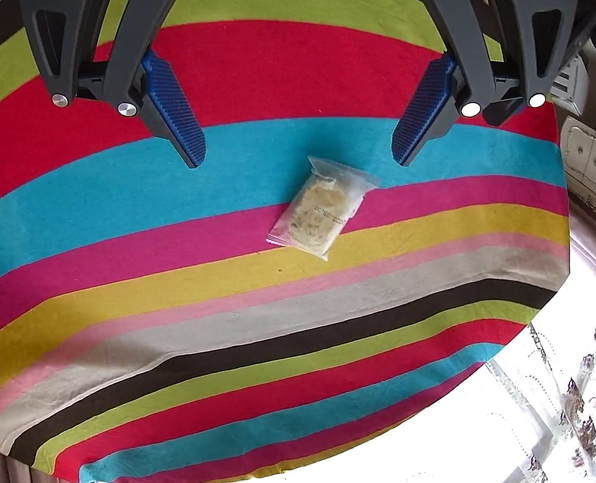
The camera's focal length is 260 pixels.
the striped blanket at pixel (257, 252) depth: 9 inches
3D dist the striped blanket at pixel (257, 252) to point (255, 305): 3 inches
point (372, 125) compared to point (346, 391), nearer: Point (372, 125)
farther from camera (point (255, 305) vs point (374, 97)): Point (255, 305)
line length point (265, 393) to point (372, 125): 14 inches
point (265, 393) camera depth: 13 inches
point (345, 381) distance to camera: 14 inches
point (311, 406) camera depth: 14 inches
